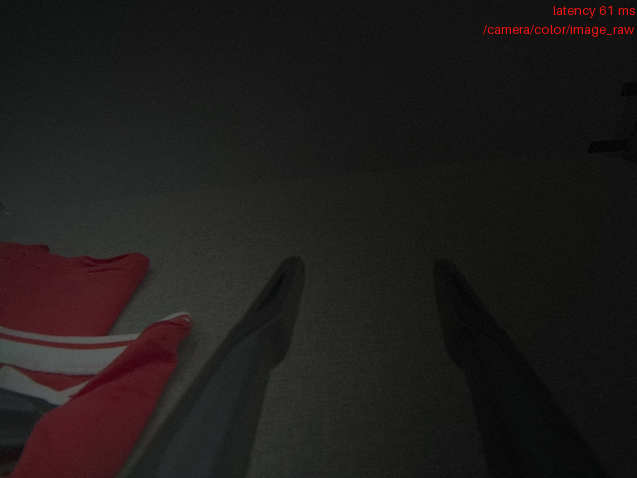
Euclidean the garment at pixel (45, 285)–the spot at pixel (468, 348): 263 millimetres
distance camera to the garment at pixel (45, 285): 229 millimetres
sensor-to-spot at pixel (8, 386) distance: 179 millimetres
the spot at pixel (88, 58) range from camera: 482 millimetres
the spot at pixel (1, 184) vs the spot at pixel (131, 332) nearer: the spot at pixel (131, 332)
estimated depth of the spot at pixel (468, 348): 77 millimetres
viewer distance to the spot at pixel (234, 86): 478 millimetres
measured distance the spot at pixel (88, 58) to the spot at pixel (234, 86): 207 millimetres
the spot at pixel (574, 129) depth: 447 millimetres
